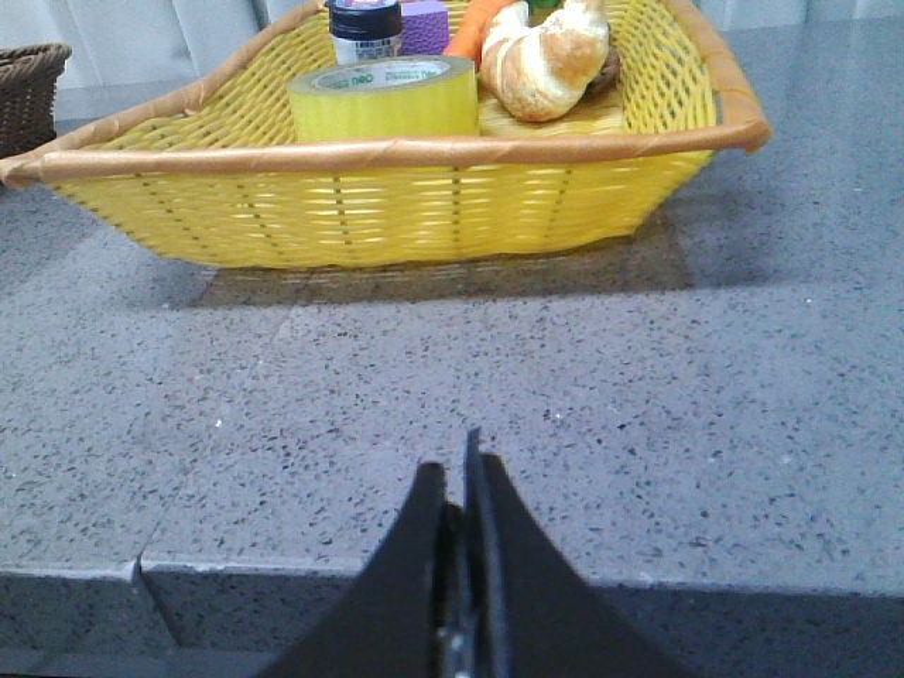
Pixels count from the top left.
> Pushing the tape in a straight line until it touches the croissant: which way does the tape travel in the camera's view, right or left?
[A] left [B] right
[B] right
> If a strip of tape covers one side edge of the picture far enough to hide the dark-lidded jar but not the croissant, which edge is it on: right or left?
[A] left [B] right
[A] left
